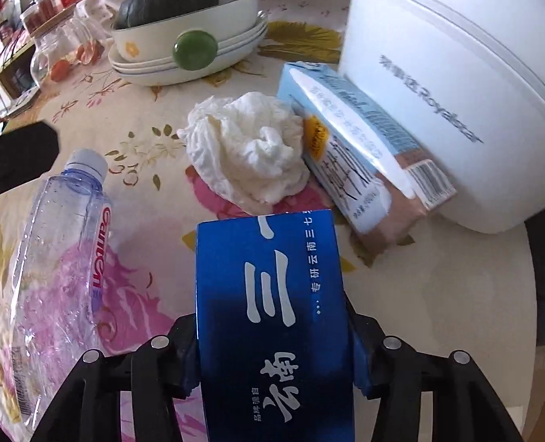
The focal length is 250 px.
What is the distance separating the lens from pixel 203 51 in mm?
129

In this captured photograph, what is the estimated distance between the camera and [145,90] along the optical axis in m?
0.201

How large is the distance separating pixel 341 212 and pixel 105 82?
1.036 ft

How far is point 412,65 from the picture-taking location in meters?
0.085

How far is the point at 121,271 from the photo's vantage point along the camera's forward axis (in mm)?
127

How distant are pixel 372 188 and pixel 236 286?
7.2 centimetres

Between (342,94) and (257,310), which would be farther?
(342,94)

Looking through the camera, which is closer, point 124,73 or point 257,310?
point 257,310

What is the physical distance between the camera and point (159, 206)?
14.5 cm

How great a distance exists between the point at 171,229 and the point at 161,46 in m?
0.150

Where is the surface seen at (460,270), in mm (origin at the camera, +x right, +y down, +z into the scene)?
(127, 32, 129)

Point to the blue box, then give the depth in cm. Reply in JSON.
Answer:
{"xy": [273, 333], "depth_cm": 8.1}

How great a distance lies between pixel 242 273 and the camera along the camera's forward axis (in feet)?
0.294

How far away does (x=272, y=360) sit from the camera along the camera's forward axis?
3.04 inches

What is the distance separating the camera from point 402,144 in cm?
10.0

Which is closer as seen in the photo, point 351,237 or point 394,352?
point 394,352

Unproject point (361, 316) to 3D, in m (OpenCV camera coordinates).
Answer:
(0.036, 0.038, 0.090)

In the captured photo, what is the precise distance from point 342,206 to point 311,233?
4.6 centimetres
